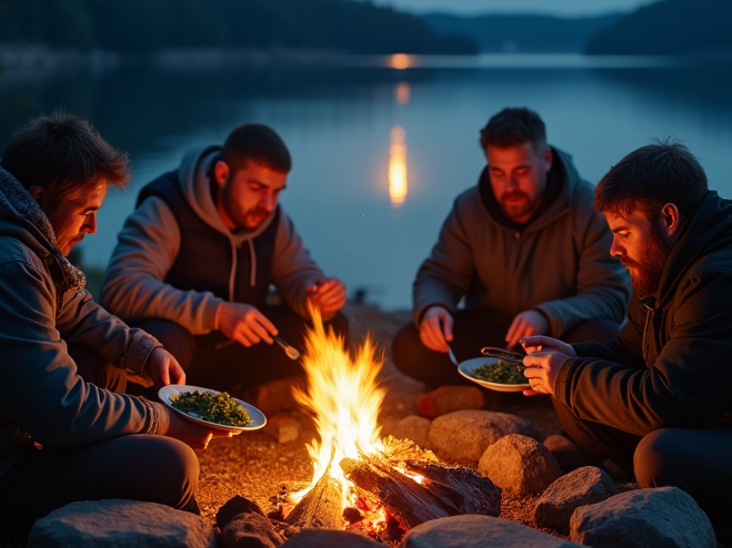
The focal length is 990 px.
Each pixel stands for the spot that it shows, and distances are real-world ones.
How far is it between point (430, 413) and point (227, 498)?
5.99 feet

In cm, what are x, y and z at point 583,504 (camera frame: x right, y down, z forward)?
(94, 100, 431)

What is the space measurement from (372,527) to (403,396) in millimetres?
2522

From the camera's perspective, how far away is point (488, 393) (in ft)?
21.1

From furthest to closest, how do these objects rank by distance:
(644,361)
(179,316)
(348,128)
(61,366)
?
(348,128)
(179,316)
(644,361)
(61,366)

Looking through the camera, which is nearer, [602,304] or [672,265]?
[672,265]

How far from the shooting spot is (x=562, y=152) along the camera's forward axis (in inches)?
254

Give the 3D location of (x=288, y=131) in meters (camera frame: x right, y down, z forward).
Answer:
(-2.38, -4.37, 30.36)

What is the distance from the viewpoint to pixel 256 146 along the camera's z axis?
5799mm

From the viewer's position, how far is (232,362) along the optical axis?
613 centimetres

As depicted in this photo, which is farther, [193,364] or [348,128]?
[348,128]

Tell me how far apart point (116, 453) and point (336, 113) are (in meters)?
34.5

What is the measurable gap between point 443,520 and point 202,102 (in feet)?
136

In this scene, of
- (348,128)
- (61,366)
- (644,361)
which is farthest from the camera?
(348,128)

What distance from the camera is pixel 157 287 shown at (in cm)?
578

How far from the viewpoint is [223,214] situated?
6.12 m

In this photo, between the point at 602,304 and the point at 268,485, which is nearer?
the point at 268,485

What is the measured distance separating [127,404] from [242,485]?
1.16m

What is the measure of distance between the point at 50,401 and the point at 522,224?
135 inches

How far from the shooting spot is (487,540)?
11.8 ft

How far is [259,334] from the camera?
5706 mm

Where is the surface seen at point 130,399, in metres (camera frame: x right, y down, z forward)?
(-0.98, 0.52, 4.16)

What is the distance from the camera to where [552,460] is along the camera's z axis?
497 cm
